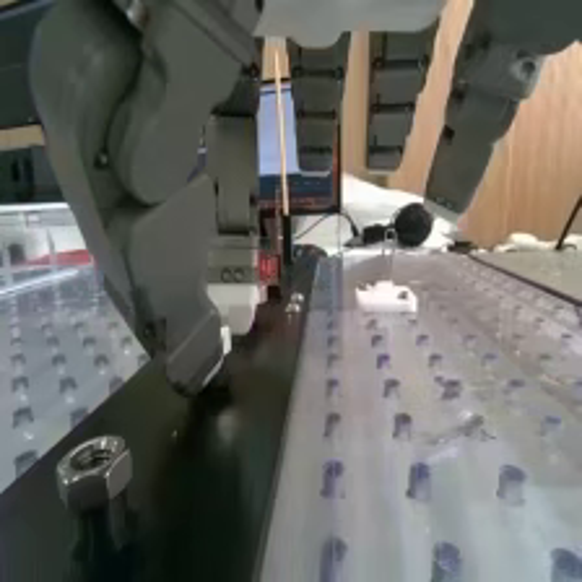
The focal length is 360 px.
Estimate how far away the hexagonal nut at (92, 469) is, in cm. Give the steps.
True size: about 1.3 cm
Edges: (80, 445), (108, 500)
Apparent size = sqrt((108 - 80)^2 + (500 - 445)^2) = 62 px
Distance from the camera = focal length * true size / apparent size = 360 * 1.3 / 62 = 7.5 cm
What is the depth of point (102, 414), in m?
0.12
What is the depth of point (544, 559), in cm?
7.6
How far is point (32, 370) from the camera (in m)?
0.18
